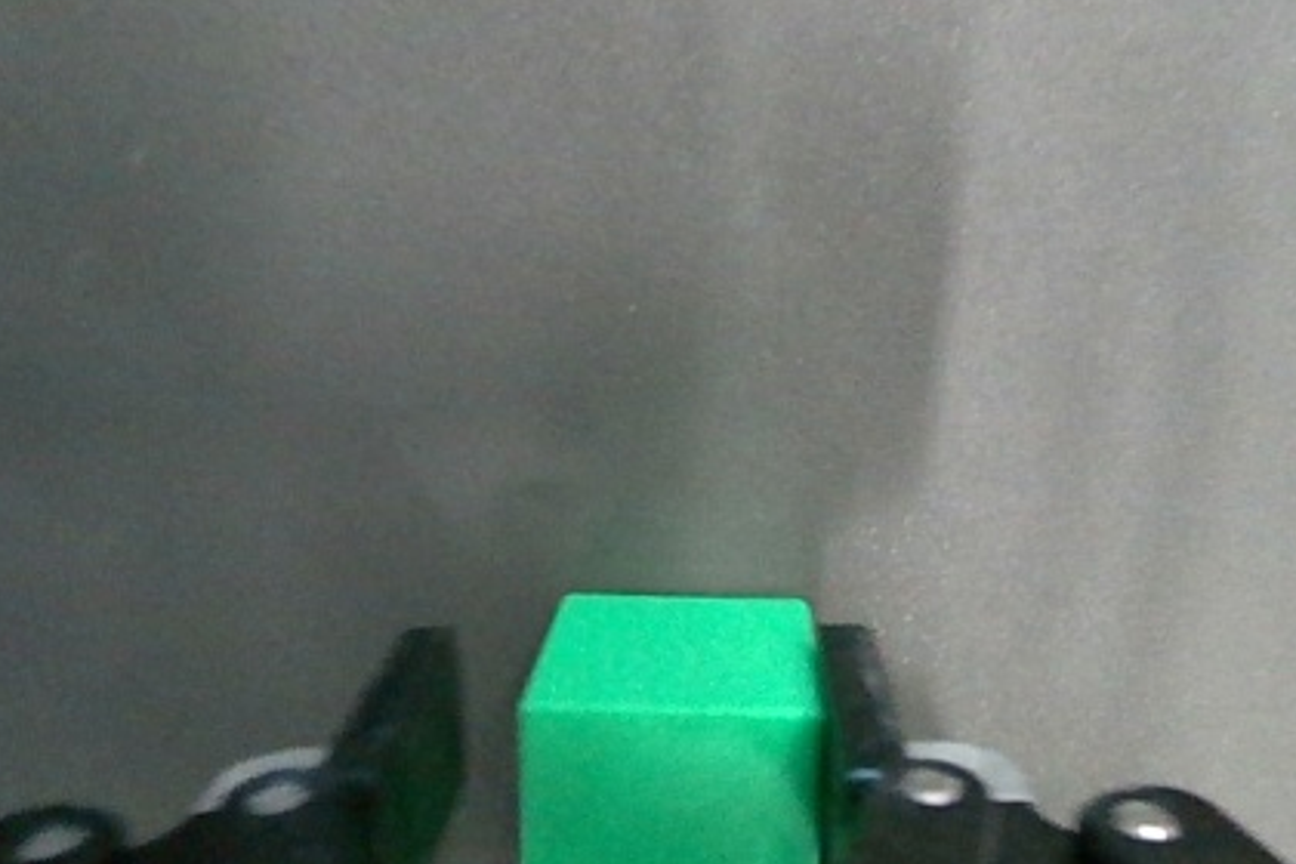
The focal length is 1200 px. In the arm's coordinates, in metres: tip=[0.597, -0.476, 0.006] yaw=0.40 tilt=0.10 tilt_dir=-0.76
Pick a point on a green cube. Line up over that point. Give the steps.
Green cube: pixel (674, 711)
Going straight down, the gripper lands at: (638, 743)
Gap right in the picture ≈ 0.005 m
Gap up in the picture ≈ 0.019 m
Picture right, in the arm's axes = (cos(yaw), sin(yaw)) = (cos(0.40), sin(0.40)) = (0.921, 0.389)
Picture up, in the arm's axes = (-sin(yaw), cos(yaw)) = (-0.389, 0.921)
Move = gap right × picture right + gap up × picture up = 0.005 × (0.921, 0.389) + 0.019 × (-0.389, 0.921) = (-0.003, 0.019) m
Goal = tip + move = (0.597, -0.476) + (-0.003, 0.019) = (0.594, -0.457) m
Length of the move = √((-0.003)² + 0.019²) = 0.019 m
Lined up already (within 0.02 m)? 0.019 < 0.02, so yes
